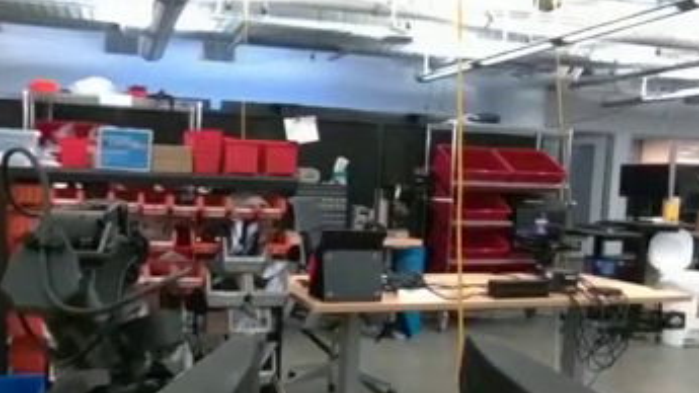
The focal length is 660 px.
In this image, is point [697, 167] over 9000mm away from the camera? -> No.
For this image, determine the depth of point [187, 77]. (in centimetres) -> 540.8cm.
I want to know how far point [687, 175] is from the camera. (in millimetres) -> I'd say 6019mm.
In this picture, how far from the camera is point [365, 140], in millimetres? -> Approximately 5572mm.
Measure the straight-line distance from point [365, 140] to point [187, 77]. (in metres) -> roughly 1.571m
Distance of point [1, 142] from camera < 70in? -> No.
